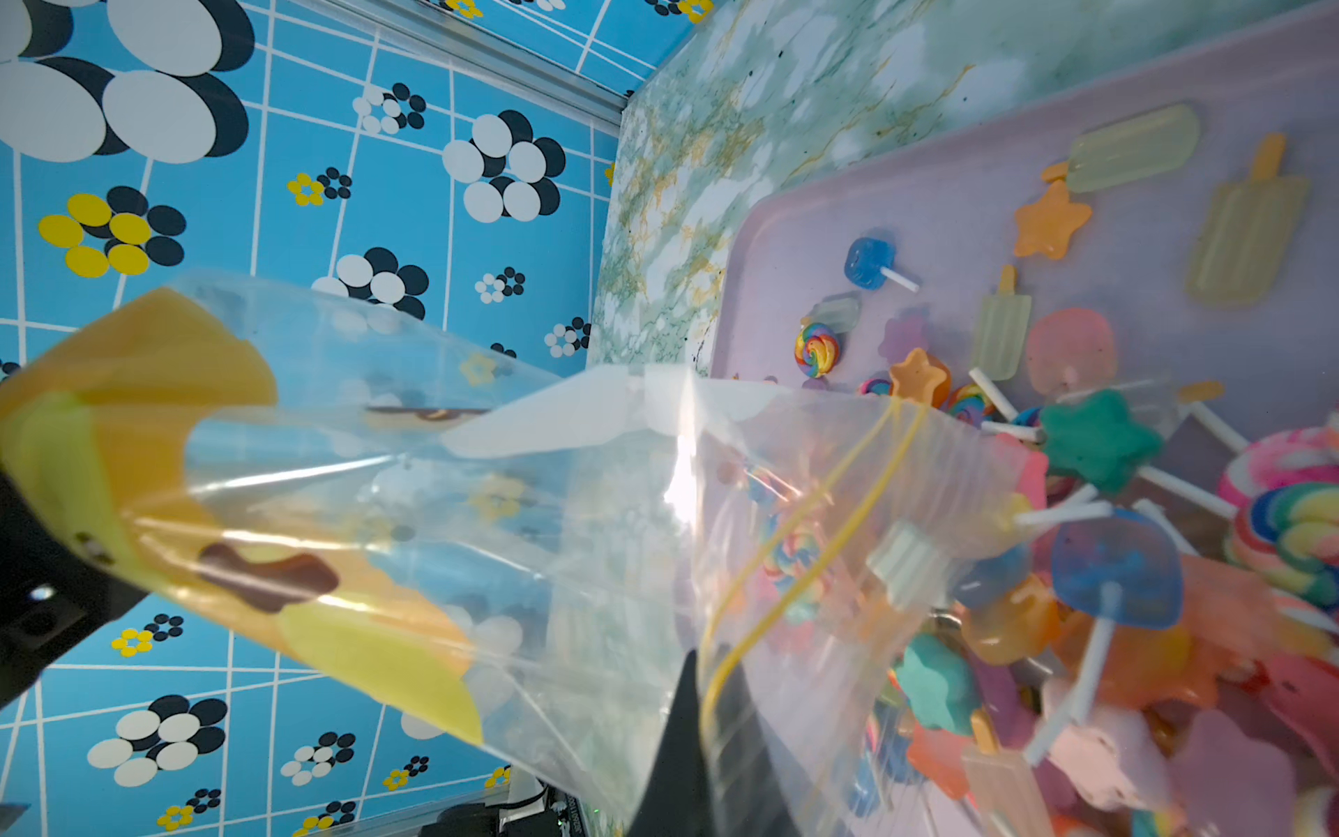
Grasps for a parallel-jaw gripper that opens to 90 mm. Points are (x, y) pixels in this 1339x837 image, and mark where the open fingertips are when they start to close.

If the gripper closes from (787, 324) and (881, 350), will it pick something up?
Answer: Yes

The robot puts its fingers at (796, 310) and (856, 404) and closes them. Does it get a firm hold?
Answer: Yes

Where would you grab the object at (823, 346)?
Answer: [[809, 400], [837, 303]]

